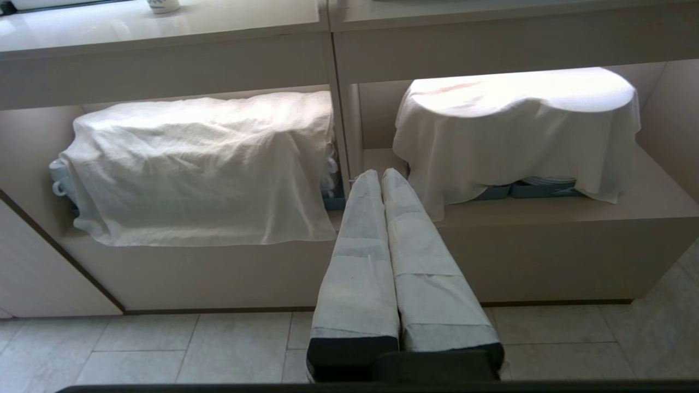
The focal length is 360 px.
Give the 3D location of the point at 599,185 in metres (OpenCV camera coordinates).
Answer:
(0.570, -0.037, 0.814)

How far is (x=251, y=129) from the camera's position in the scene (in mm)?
894

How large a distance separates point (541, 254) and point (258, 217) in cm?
75.6

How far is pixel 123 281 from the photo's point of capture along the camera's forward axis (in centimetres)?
108.7

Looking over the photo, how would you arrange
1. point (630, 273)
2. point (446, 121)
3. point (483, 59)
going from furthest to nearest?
point (630, 273) → point (446, 121) → point (483, 59)

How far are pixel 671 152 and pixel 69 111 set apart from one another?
1.641m

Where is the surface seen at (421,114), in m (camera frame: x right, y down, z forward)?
(0.164, -0.204, 0.834)

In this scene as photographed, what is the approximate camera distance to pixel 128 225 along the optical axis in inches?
37.74

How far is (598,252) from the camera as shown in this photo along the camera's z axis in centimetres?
93.8

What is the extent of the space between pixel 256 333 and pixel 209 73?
2.771ft

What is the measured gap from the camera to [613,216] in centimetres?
85.6

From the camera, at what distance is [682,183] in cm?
89.6

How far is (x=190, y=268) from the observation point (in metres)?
1.028

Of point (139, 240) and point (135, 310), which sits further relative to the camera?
point (135, 310)

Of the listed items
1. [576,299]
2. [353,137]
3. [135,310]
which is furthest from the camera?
[135,310]

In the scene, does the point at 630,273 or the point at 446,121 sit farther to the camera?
the point at 630,273

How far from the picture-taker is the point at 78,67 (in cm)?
60.6

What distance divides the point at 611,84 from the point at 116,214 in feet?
4.202

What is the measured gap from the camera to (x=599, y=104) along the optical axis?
0.761 meters

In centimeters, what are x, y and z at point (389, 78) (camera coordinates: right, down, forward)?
(6.6, -21.4, 61.7)

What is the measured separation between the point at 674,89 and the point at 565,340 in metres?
0.741

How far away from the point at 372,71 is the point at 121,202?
77.1cm
